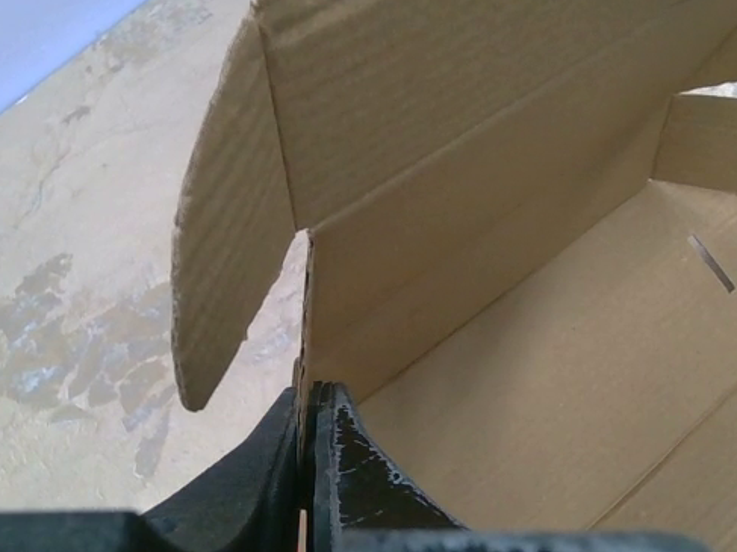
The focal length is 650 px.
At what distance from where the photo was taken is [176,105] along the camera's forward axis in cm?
47.7

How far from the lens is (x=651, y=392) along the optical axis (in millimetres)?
269

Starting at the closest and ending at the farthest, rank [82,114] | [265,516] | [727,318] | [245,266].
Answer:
1. [265,516]
2. [245,266]
3. [727,318]
4. [82,114]

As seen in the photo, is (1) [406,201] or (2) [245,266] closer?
(2) [245,266]

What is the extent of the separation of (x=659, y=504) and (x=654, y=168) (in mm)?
140

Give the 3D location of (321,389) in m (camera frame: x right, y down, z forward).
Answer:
(-0.011, 0.027, 0.153)

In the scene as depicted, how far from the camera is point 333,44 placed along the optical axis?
93mm

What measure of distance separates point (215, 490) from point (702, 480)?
0.738ft

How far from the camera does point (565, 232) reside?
0.273m

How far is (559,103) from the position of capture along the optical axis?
0.155m

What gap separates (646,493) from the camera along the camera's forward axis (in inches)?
9.86

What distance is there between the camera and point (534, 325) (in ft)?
0.918

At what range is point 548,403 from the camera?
0.267m

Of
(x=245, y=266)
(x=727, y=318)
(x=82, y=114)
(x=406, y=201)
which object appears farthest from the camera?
(x=82, y=114)

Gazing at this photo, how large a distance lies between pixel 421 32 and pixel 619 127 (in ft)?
0.437

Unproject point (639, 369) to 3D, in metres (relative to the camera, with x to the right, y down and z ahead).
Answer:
(0.112, 0.039, 0.273)

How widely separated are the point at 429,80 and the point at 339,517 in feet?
0.240

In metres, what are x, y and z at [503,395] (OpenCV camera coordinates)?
(0.055, 0.049, 0.268)

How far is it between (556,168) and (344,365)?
90mm

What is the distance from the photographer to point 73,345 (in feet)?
1.158

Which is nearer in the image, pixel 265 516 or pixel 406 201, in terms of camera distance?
pixel 265 516

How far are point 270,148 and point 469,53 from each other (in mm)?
42
